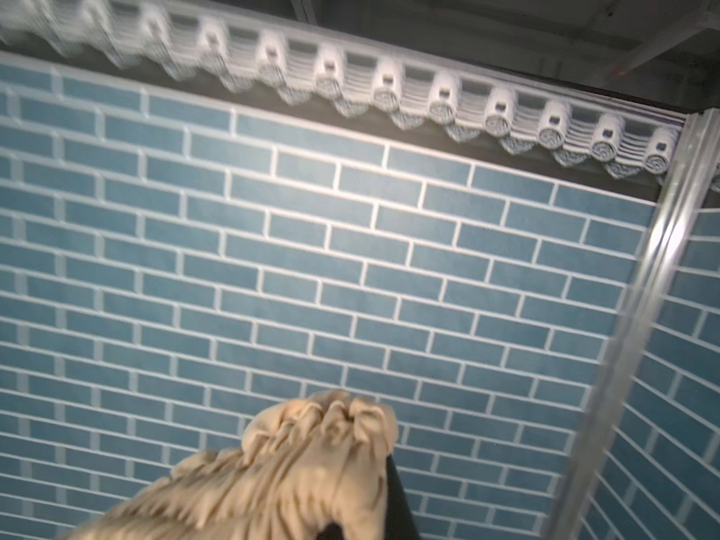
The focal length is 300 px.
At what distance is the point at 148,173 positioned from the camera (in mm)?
436

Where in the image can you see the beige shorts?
(297, 462)

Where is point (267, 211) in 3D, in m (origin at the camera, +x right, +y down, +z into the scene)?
(-0.134, -0.079, 0.446)

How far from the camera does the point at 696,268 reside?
0.41 metres

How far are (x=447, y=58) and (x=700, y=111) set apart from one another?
351mm

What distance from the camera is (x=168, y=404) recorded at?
507 millimetres

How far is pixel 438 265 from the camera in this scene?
46.3 centimetres

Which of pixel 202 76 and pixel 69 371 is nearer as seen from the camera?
pixel 202 76

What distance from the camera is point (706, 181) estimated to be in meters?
0.41

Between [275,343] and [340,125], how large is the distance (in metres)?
0.32

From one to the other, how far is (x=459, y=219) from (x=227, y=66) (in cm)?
36.9

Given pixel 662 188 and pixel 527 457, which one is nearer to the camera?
pixel 662 188

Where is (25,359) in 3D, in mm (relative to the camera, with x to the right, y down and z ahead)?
(-544, 136, 491)

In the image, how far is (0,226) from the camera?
449 millimetres

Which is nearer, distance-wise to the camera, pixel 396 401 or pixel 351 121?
pixel 351 121

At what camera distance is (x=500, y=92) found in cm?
41.2

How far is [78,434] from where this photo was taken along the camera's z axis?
521 millimetres

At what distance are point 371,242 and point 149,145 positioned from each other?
1.106 feet
